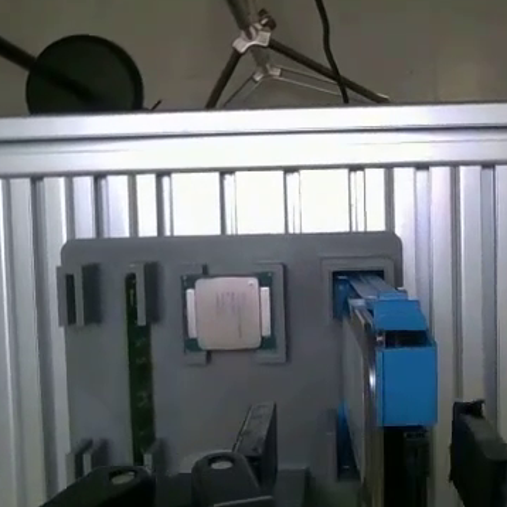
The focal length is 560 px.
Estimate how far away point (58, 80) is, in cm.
103.1
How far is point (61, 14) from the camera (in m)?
1.140
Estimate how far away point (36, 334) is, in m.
0.342
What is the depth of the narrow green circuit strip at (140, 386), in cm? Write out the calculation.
Real size ≈ 10.5 cm
Endpoints: (135, 275), (144, 451)
Apparent size = sqrt((144 - 135)^2 + (451 - 275)^2) = 176 px
Distance = focal length * real size / apparent size = 560 * 10.5 / 176 = 33.4 cm
